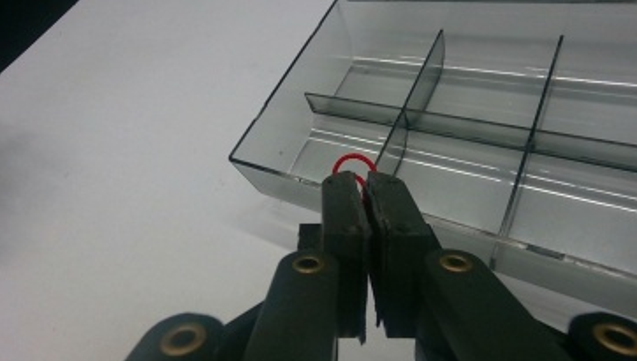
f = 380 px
1. please estimate depth for the spot at pixel (x=486, y=215)
Use a full sentence.
From the viewpoint of this photo, the spot at pixel (x=486, y=215) is 17.0 cm away.
2. Find the depth of the spot at pixel (x=377, y=2). Use a full sentence.
Measured from the camera, the spot at pixel (x=377, y=2) is 21.5 cm away.
3. Give the depth of the spot at pixel (x=48, y=324) relative to the camera. Use a full sentence.
The spot at pixel (x=48, y=324) sits 22.2 cm from the camera.
4. Depth-wise, which is further back, the spot at pixel (x=117, y=136) or the spot at pixel (x=296, y=208)? Use a full sentence.
Between the spot at pixel (x=117, y=136) and the spot at pixel (x=296, y=208), the more distant from the lens is the spot at pixel (x=117, y=136).
5. Tell me which of the spot at pixel (x=542, y=117) and the spot at pixel (x=240, y=36) is more distant from the lens. Use a full sentence.
Of the spot at pixel (x=542, y=117) and the spot at pixel (x=240, y=36), the one farther from the camera is the spot at pixel (x=240, y=36).
6. what is distance between the spot at pixel (x=240, y=36) and the spot at pixel (x=296, y=208)
Use a full sentence.
In the real scene, the spot at pixel (x=240, y=36) and the spot at pixel (x=296, y=208) are separated by 18.5 cm, point to point.
